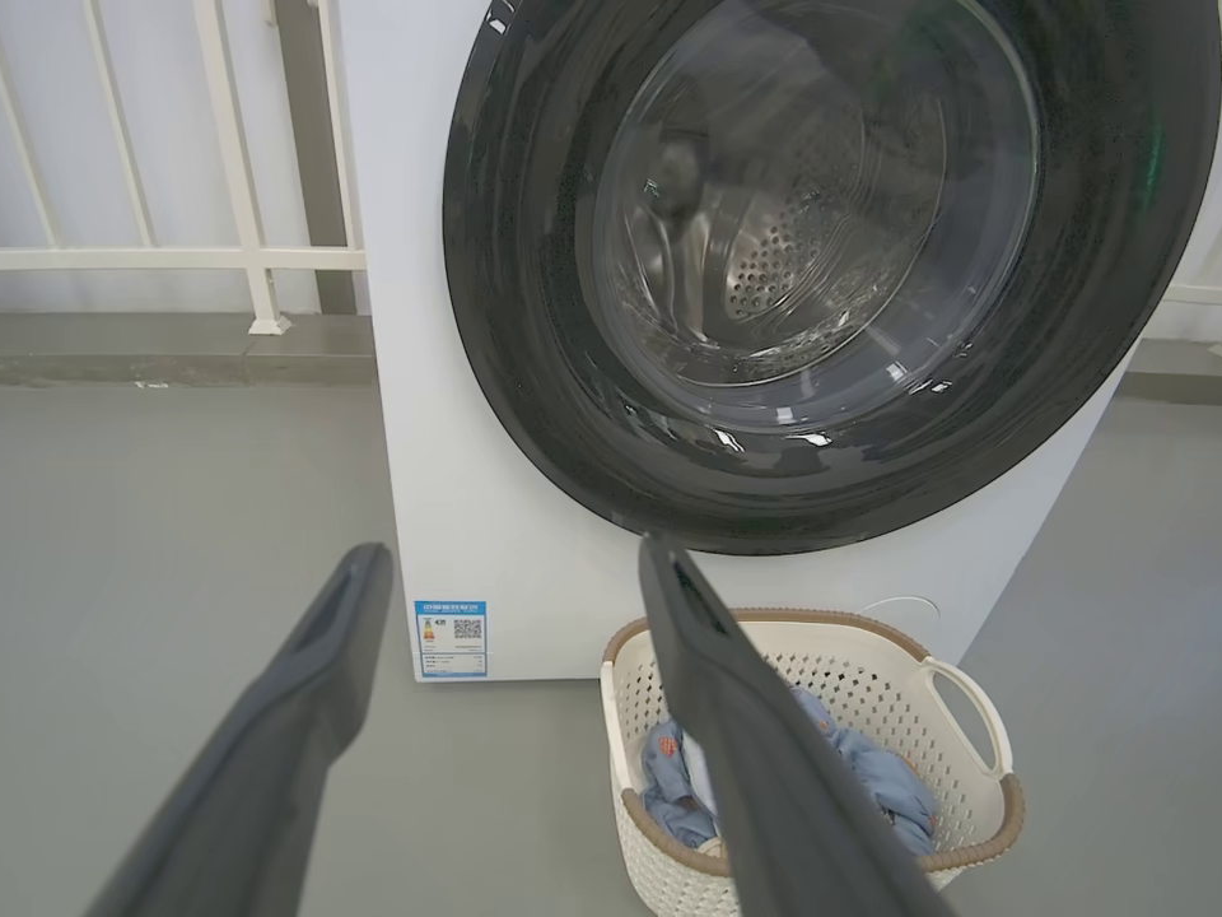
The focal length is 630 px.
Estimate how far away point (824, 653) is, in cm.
56.5
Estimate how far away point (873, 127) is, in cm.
40.4
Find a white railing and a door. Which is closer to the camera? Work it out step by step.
White railing: at (40, 256), depth: about 114.8 cm
Door: at (547, 383), depth: about 42.6 cm
Depths: 42.6 < 114.8
Closer: door
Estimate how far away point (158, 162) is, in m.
1.103
